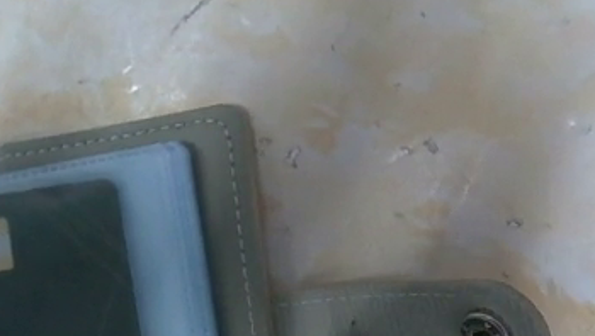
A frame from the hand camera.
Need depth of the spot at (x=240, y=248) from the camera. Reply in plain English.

156 millimetres.

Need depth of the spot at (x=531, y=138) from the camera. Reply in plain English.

139 millimetres.

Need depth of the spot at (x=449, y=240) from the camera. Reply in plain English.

144 millimetres.

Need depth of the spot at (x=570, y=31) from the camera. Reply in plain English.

136 millimetres.

